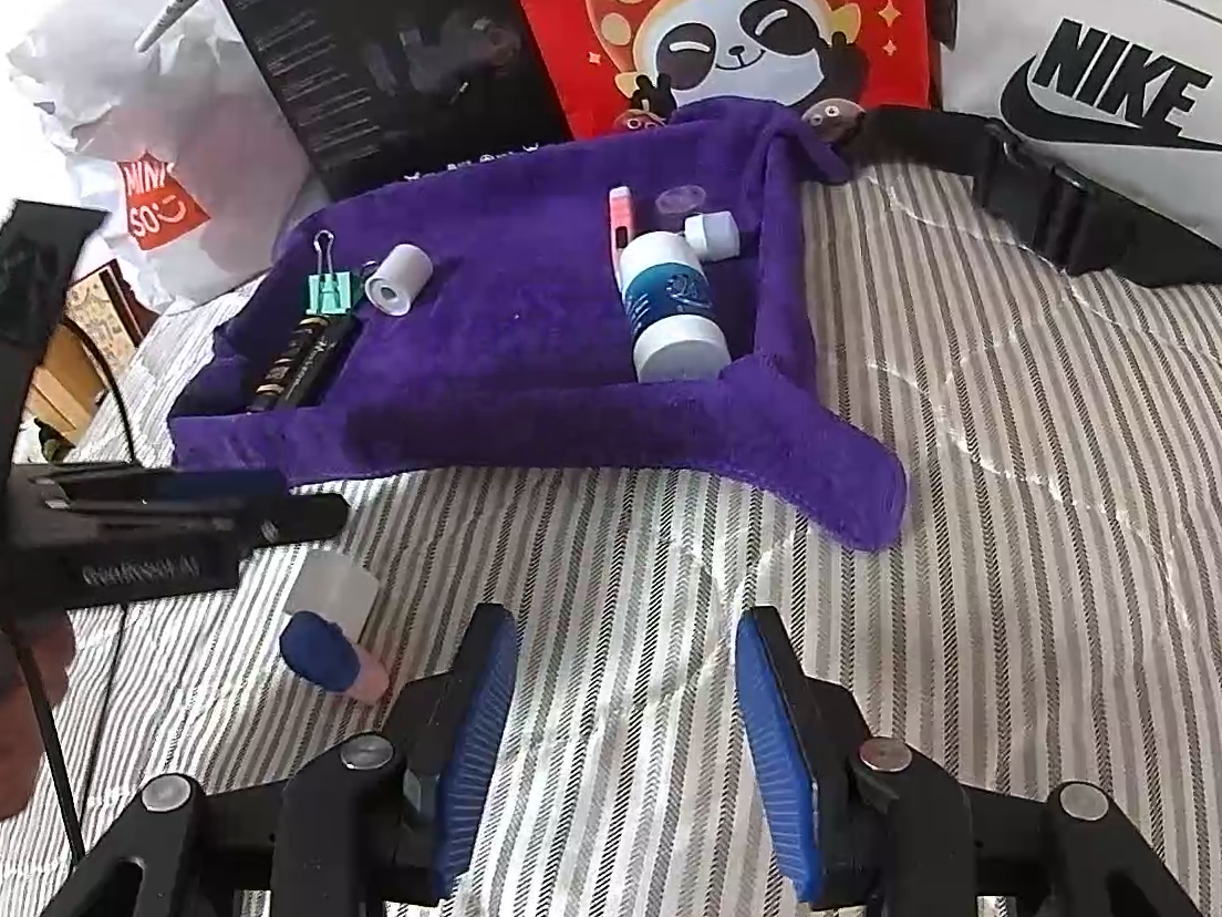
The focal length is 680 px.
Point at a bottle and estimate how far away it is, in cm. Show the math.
Location: (676, 335)
Edge pixels: (626, 315), (710, 298)
Size in the image = √((710 - 626)² + (315 - 298)²) = 86 px
True size ≈ 3.3 cm
Distance from the camera = focal length × true size / size in the image = 680 × 3.3 / 86 = 26.1 cm
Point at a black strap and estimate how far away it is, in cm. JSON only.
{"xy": [1069, 219], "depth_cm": 24.4}
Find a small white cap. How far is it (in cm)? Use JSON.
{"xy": [713, 235], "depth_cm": 30.4}
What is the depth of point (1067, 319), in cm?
24.4
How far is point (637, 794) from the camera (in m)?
0.184
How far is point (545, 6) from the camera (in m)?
0.334
